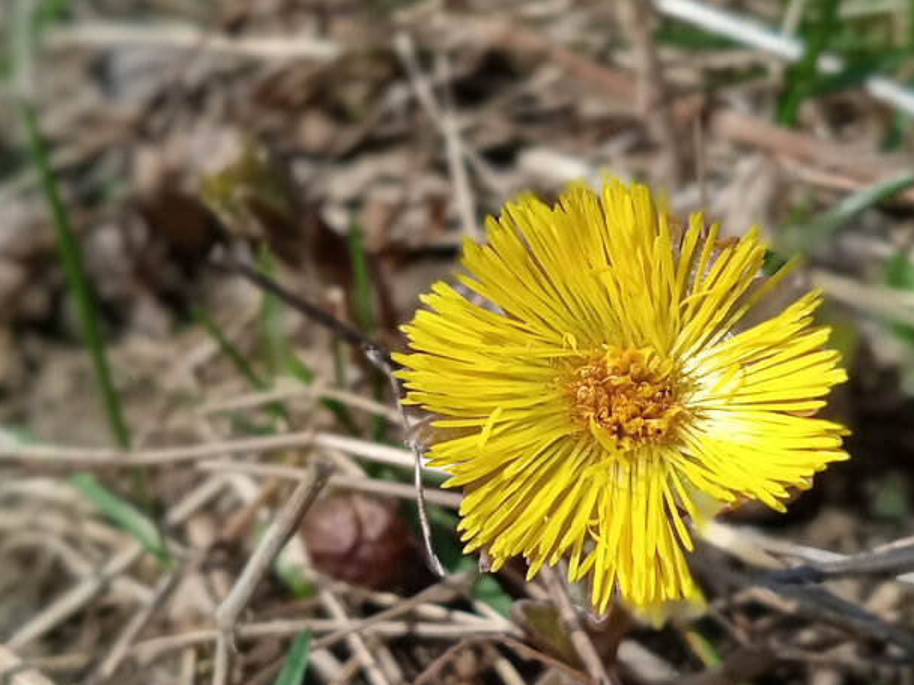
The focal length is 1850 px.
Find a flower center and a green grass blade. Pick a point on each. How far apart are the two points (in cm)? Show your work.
Flower center: pixel (624, 395), depth ≈ 12.3 cm
Green grass blade: pixel (83, 299), depth ≈ 14.9 cm
Gap in the image plane ≈ 4.2 cm
Depth gap = 14.9 − 12.3 = 2.6 cm
Distance = √(gap in the image plane² + depth gap²) = √(4.2² + 2.6²) = 4.9 cm
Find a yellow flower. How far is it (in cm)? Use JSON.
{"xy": [614, 389], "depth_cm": 12.3}
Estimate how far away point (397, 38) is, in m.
0.171
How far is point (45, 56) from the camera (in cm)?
18.9
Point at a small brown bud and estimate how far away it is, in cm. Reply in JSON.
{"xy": [363, 543], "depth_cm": 13.6}
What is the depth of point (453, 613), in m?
0.136
